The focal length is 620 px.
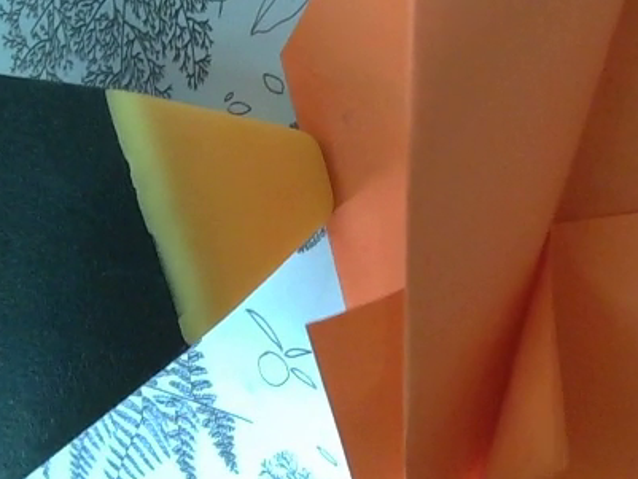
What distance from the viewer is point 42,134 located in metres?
0.079

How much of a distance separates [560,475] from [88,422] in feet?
0.228

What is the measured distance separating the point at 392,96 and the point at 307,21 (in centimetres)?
2.1

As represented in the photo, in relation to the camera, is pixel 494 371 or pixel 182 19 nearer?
pixel 494 371

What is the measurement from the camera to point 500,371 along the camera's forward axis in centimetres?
9.2

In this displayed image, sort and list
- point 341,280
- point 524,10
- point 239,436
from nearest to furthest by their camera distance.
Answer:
point 524,10, point 341,280, point 239,436

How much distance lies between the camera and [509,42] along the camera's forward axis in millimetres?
79

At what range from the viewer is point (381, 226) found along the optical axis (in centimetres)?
10.8

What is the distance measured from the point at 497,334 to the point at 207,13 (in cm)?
8.5

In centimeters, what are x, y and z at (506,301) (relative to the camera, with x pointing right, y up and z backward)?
(2.7, -0.9, -8.8)

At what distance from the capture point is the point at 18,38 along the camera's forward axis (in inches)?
6.74

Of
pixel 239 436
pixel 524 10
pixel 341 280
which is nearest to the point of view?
pixel 524 10

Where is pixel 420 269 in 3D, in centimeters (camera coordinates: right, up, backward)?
(1.4, -0.4, -8.4)

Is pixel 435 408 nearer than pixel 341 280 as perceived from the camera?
Yes

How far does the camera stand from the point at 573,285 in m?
0.088

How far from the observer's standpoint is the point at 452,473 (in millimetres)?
93

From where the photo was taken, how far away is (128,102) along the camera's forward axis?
0.082 meters

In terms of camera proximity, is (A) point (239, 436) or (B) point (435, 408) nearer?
(B) point (435, 408)

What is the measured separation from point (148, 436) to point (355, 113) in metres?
0.108

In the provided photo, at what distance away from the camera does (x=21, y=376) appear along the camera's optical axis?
79 mm

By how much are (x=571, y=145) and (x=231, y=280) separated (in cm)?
5.1

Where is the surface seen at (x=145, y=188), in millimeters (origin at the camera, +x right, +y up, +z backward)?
(-23, 7, -83)

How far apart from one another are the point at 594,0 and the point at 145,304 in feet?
0.231
